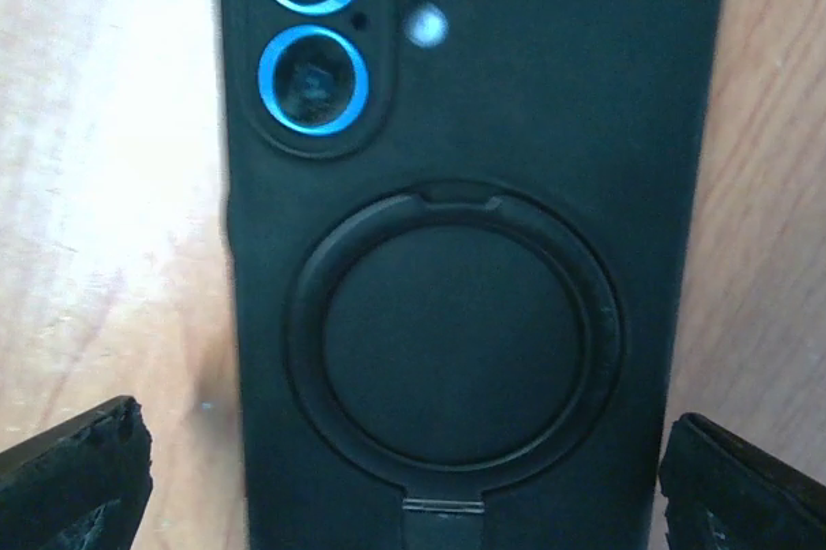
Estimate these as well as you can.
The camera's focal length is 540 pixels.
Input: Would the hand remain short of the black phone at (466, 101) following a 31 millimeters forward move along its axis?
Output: no
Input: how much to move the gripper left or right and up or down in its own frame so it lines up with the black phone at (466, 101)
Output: 8 millimeters right; 54 millimeters up
